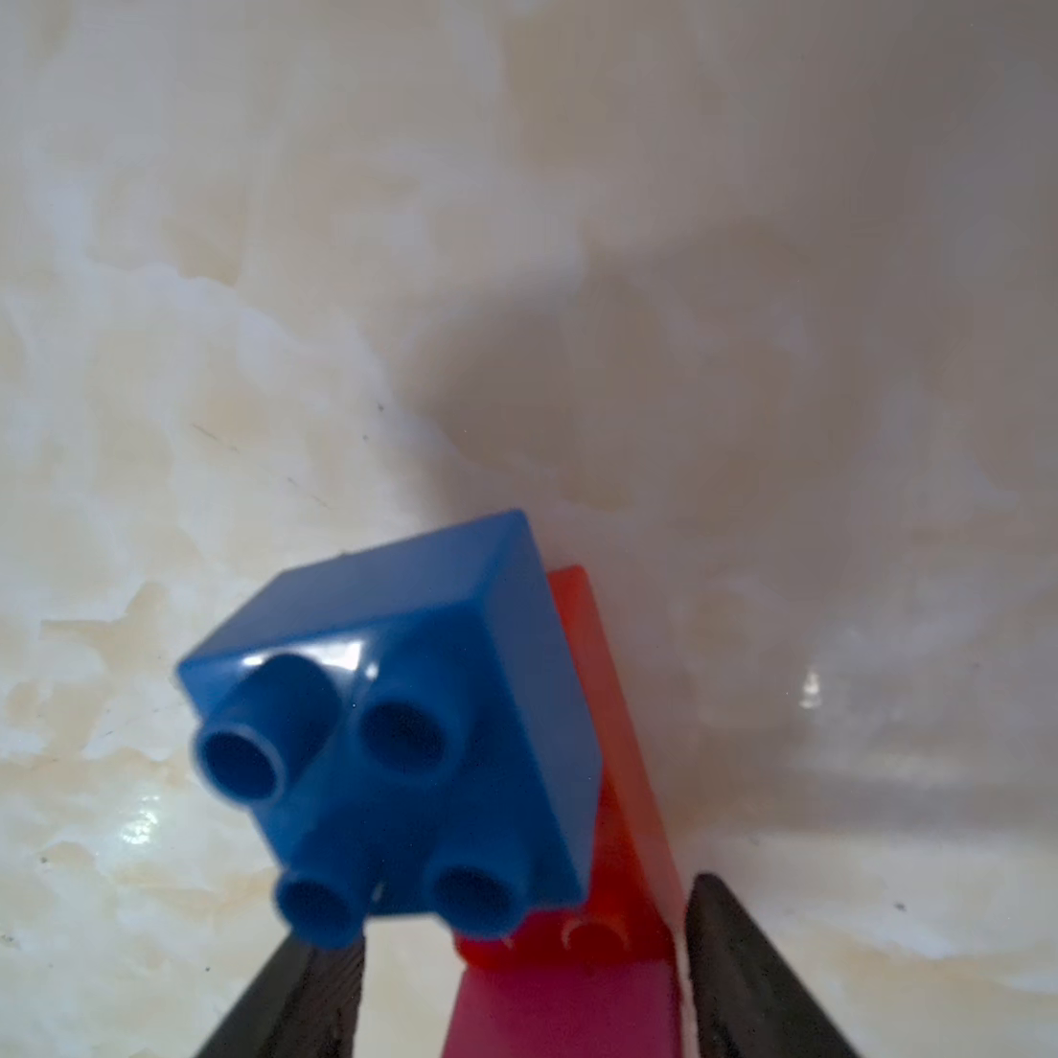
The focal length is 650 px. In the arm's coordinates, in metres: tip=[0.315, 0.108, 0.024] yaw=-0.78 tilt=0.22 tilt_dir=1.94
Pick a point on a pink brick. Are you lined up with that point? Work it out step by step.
Pink brick: pixel (560, 1057)
Going straight down, the gripper lands at: (526, 923)
Error right in the picture ≈ 0.006 m
Error up in the picture ≈ -0.008 m
Picture right, in the arm's axes = (cos(yaw), sin(yaw)) = (cos(-0.78), sin(-0.78)) = (0.711, -0.703)
Picture up, in the arm's axes = (-sin(yaw), cos(yaw)) = (0.703, 0.711)
Move = error right × picture right + error up × picture up = 0.006 × (0.711, -0.703) + (-0.008) × (0.703, 0.711) = (-0.001, -0.010) m
Goal = tip + move = (0.315, 0.108) + (-0.001, -0.010) = (0.314, 0.098) m
Length of the move = √((-0.001)² + (-0.010)²) = 0.010 m
Lined up (within 0.02 m)? 0.010 < 0.02, so yes
